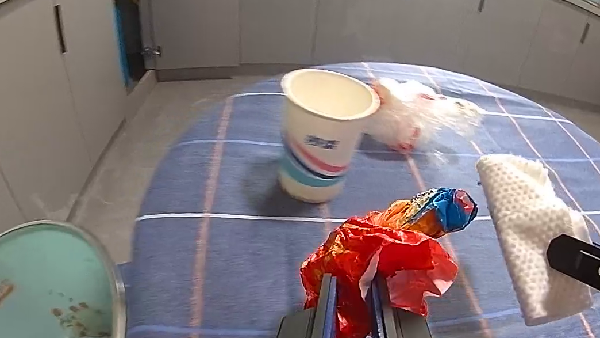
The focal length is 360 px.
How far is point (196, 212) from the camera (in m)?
0.245
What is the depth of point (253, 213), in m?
0.256
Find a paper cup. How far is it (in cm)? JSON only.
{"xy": [348, 105], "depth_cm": 26.2}
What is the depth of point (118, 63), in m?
1.119
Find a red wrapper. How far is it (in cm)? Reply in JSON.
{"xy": [415, 266], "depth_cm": 11.7}
